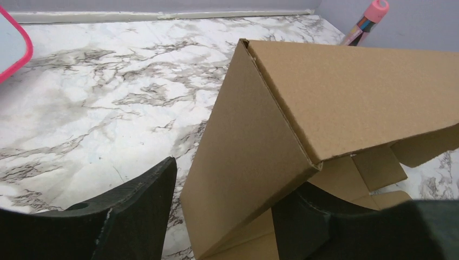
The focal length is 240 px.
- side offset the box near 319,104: 38 mm right
